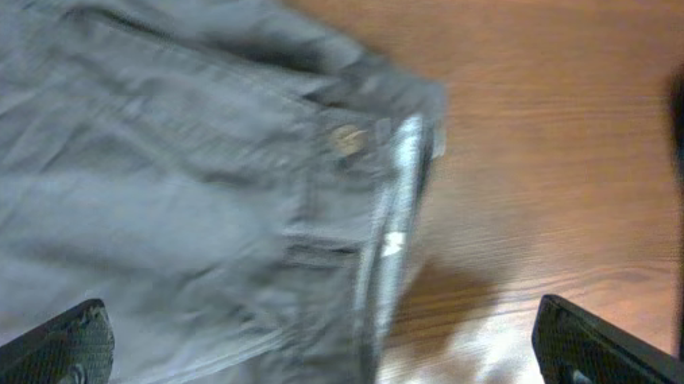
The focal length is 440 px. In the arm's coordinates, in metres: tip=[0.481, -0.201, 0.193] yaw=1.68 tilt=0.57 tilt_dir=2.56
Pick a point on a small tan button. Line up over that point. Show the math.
Small tan button: pixel (347, 136)
Spot straight below the gripper: (212, 216)
Gap right in the image ≈ 0.076 m
Gap up in the image ≈ 0.047 m
Image right, in the arm's axes = (cos(yaw), sin(yaw)) = (cos(1.68), sin(1.68)) = (-0.109, 0.994)
Image up, in the arm's axes = (-sin(yaw), cos(yaw)) = (-0.994, -0.109)
Move = gap right · image right + gap up · image up = 0.076 · (-0.109, 0.994) + 0.047 · (-0.994, -0.109) = (-0.055, 0.070) m
Goal = tip + move = (0.481, -0.201) + (-0.055, 0.070) = (0.426, -0.131) m
Length of the move = √((-0.055)² + 0.070²) = 0.089 m
Lined up to begin with (within 0.02 m)? 0.089 ≥ 0.02, so no
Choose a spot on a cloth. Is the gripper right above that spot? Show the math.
Cloth: pixel (200, 144)
Spot straight below the gripper: (212, 216)
Gap right in the image ≈ -0.008 m
Gap up in the image ≈ 0.041 m
Image right, in the arm's axes = (cos(yaw), sin(yaw)) = (cos(1.68), sin(1.68)) = (-0.109, 0.994)
Image up, in the arm's axes = (-sin(yaw), cos(yaw)) = (-0.994, -0.109)
Move = gap right · image right + gap up · image up = -0.008 · (-0.109, 0.994) + 0.041 · (-0.994, -0.109) = (-0.040, -0.012) m
Goal = tip + move = (0.481, -0.201) + (-0.040, -0.012) = (0.441, -0.213) m
Length of the move = √((-0.040)² + (-0.012)²) = 0.042 m
Lined up (within 0.02 m)? 0.042 ≥ 0.02, so no
